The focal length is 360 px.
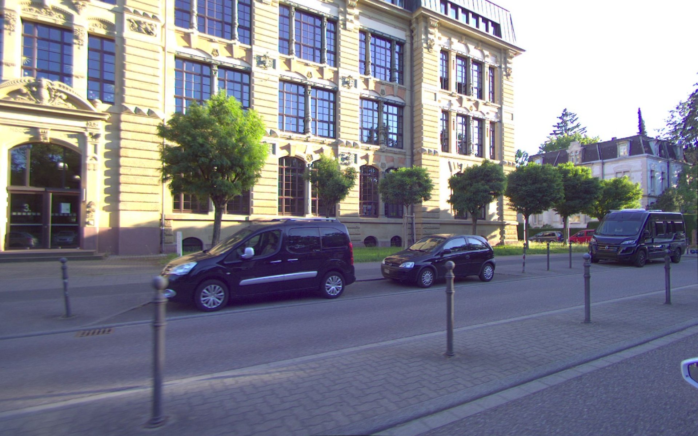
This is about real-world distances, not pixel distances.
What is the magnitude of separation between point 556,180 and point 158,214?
23779 mm

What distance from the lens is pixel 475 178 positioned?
71.1 feet

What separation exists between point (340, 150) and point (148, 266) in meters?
14.1

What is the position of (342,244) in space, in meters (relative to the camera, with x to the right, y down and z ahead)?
(-0.21, 0.56, 8.60)

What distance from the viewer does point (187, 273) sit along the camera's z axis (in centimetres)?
691

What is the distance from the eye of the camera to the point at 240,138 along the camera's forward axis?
13.1 meters

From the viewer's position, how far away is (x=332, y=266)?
864cm

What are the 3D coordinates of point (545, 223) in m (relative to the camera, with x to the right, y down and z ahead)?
(28.57, 0.36, 52.67)

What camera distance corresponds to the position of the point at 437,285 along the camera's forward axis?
9.88m

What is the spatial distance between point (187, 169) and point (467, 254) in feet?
33.3

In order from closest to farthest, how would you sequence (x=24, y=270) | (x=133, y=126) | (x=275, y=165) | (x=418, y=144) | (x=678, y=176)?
(x=24, y=270)
(x=133, y=126)
(x=275, y=165)
(x=418, y=144)
(x=678, y=176)

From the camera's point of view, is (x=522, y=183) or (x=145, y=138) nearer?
(x=145, y=138)

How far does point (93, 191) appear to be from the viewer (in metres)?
16.4

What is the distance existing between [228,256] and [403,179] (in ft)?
41.4

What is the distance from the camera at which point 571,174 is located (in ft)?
85.4

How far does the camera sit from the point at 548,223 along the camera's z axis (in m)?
52.5

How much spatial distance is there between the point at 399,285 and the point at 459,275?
3022 mm

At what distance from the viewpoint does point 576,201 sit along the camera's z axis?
2564 cm

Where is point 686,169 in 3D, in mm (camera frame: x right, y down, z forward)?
(40821, -5963, 43650)

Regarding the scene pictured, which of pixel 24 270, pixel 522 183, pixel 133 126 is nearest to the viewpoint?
pixel 24 270

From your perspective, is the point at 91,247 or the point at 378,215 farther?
the point at 378,215

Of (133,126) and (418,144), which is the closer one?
(133,126)

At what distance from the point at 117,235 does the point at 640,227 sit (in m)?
24.0
